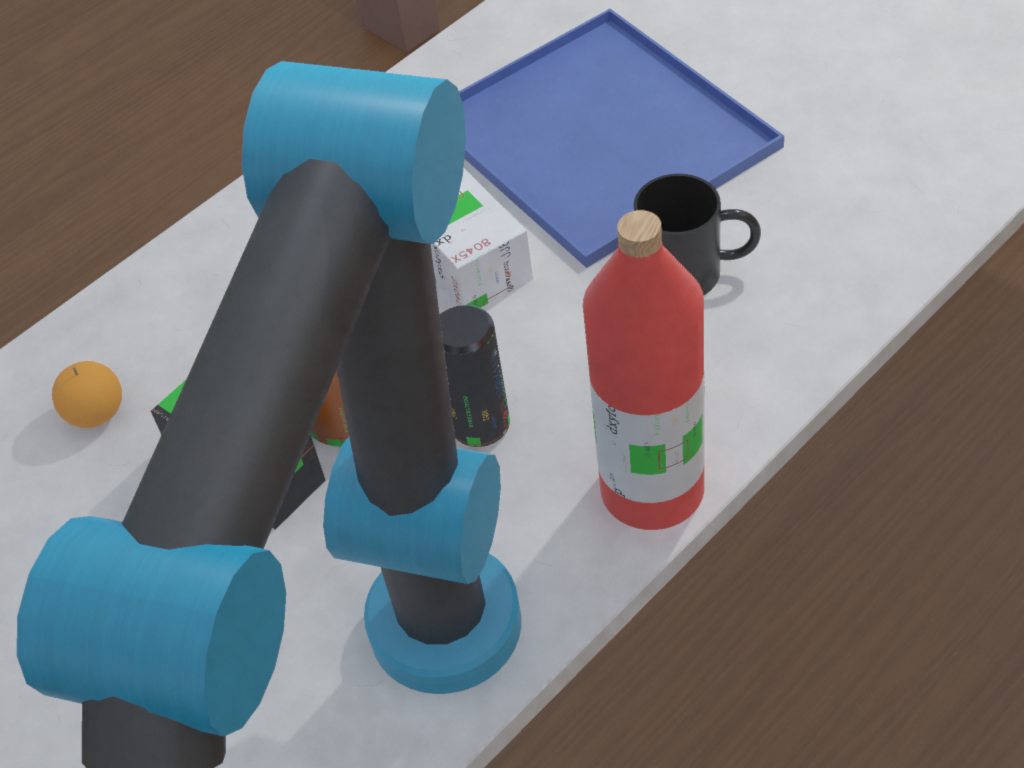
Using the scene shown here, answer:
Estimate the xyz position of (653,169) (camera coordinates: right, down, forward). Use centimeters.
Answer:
(14.2, -21.5, 152.3)

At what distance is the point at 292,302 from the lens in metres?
0.80

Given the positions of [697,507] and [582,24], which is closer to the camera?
[697,507]

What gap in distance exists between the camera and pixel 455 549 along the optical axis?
103.5 centimetres

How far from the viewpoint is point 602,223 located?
1.48m

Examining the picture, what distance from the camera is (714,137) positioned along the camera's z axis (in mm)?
1544

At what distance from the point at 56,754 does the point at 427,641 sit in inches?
11.95

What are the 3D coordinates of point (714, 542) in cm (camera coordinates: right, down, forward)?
(30.9, 24.2, 232.1)

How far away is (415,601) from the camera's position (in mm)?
1121

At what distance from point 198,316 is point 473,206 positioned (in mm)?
286

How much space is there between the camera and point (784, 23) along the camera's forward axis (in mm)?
1651

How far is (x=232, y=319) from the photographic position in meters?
0.80

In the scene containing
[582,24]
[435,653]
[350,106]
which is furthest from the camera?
[582,24]

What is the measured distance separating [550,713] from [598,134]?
945 millimetres

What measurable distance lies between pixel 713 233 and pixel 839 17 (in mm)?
424

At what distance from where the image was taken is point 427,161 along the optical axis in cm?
84.3

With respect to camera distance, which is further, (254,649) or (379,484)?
(379,484)
